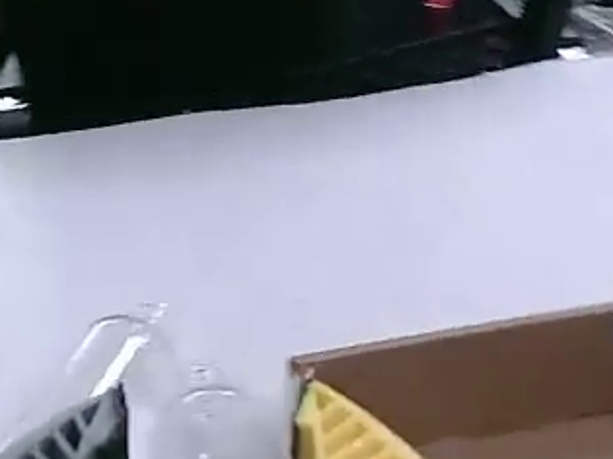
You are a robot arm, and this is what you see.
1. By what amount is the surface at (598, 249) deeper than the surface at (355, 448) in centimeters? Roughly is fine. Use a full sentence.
The surface at (598, 249) is more remote from the camera than the surface at (355, 448) by 26 cm.
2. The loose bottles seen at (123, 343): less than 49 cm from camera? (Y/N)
Y.
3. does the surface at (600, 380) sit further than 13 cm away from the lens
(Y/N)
Y.
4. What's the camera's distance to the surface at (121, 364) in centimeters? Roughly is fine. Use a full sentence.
From where the picture was taken, the surface at (121, 364) is about 30 cm away.
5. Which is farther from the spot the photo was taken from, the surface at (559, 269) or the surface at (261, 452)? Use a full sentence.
Of the surface at (559, 269) and the surface at (261, 452), the one with the larger depth is the surface at (559, 269).
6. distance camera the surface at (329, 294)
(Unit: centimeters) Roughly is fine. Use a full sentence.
From the lens, the surface at (329, 294) is about 34 cm away.
